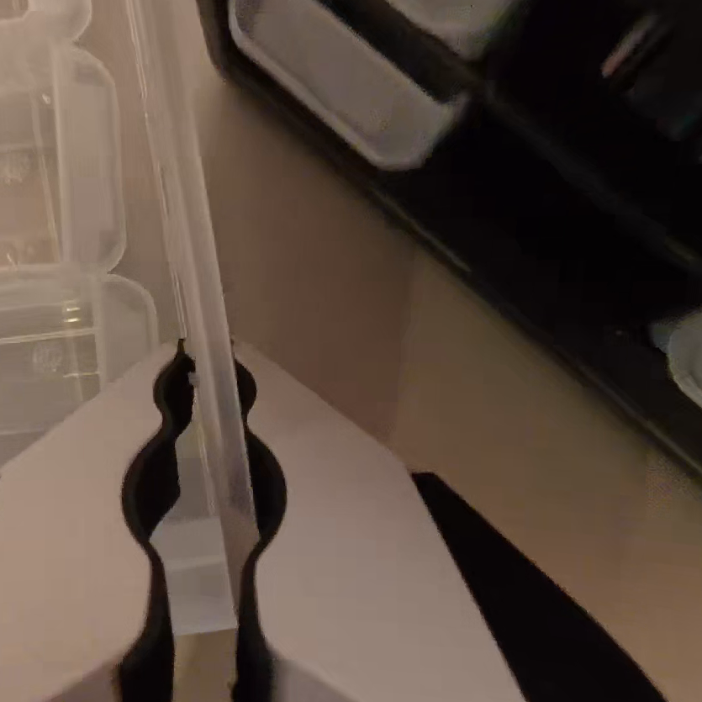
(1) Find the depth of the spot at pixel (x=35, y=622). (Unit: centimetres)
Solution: about 6.5 centimetres
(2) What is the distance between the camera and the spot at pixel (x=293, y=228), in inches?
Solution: about 8.0 inches
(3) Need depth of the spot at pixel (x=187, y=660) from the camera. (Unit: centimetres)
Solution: about 18.7 centimetres
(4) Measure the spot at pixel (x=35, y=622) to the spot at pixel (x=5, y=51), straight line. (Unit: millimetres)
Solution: about 167 millimetres
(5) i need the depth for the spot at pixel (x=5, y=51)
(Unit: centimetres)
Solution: about 17.5 centimetres
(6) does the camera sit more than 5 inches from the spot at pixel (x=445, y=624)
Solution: no
